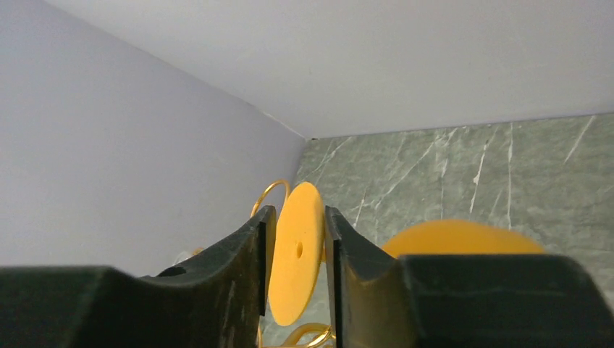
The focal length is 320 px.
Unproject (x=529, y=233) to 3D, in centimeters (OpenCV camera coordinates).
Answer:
(27.0, 7.5, 38.7)

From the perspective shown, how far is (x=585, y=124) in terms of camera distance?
0.382 m

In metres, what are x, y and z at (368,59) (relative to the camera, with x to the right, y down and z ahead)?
(0.079, -0.159, 0.439)

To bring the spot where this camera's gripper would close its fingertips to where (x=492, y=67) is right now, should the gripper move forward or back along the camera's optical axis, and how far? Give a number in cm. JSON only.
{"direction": "forward", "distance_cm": 22.2}

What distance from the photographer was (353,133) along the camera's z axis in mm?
740

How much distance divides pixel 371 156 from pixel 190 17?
416mm

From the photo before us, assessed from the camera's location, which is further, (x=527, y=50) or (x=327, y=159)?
(x=327, y=159)

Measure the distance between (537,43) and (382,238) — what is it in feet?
1.199

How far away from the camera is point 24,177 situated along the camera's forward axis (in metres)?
0.570

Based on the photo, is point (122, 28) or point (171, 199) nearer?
point (122, 28)

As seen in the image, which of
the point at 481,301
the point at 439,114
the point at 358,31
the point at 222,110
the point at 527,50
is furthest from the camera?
the point at 222,110

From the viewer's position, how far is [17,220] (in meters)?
0.566

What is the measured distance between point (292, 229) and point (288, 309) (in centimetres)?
4.3

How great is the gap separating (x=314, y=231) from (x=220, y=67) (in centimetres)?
57.4

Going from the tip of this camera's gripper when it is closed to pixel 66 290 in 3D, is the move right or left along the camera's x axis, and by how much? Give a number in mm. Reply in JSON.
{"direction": "left", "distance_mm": 20}

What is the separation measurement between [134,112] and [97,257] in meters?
0.310

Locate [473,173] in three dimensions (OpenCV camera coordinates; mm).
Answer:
(243, 2, 472)

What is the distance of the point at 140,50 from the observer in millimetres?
673

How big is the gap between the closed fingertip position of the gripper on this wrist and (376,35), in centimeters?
31.1

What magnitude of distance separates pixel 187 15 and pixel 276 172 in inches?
18.27

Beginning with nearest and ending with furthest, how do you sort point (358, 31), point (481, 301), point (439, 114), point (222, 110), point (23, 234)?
1. point (481, 301)
2. point (358, 31)
3. point (439, 114)
4. point (23, 234)
5. point (222, 110)

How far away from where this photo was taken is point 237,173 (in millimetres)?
804

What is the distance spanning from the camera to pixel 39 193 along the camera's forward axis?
1.912 feet

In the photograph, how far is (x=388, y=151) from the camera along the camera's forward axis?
0.627 m

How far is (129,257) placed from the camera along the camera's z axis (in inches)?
26.43

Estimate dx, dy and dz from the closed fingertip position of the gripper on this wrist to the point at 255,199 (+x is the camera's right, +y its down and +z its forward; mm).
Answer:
(-147, 53, 685)

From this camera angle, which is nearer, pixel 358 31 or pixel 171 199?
pixel 358 31
